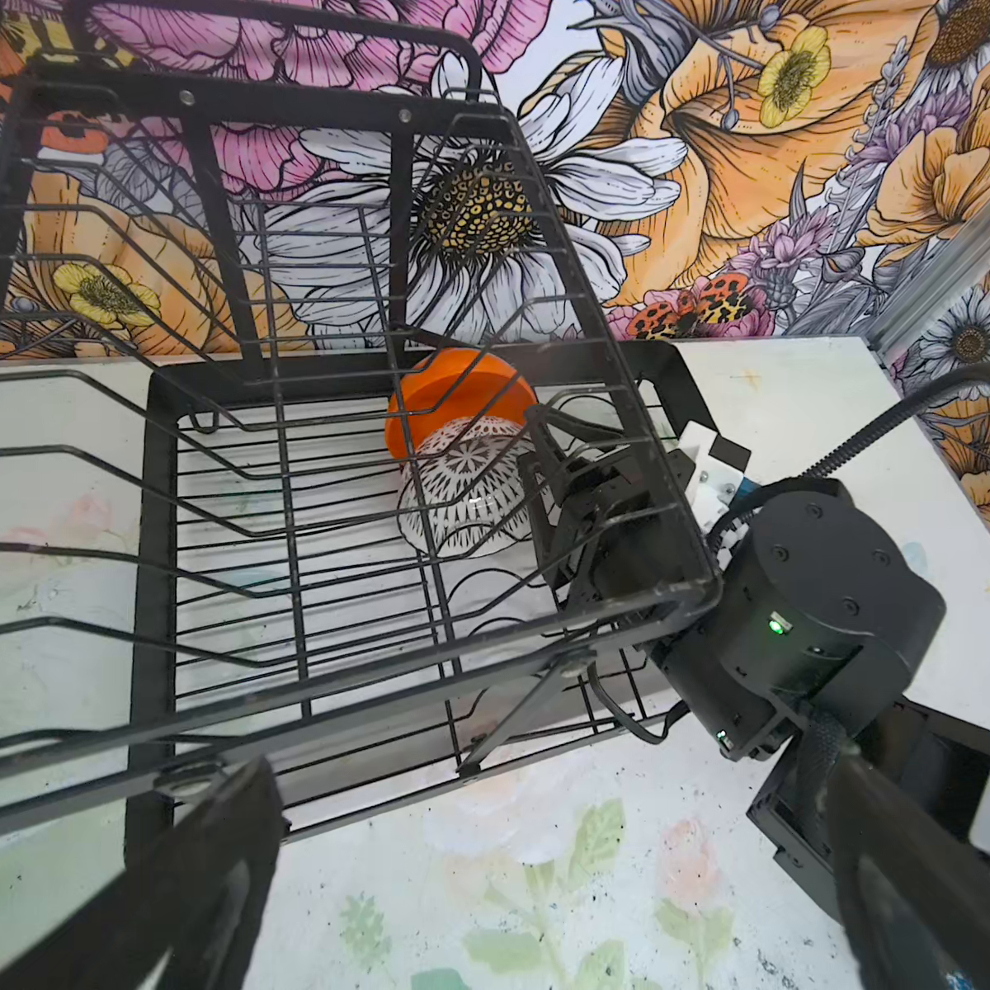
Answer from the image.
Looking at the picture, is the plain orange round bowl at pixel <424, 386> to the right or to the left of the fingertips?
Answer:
left
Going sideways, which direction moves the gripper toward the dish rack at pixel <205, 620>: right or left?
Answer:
left
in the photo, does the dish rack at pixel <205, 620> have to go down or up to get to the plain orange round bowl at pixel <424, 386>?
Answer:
up
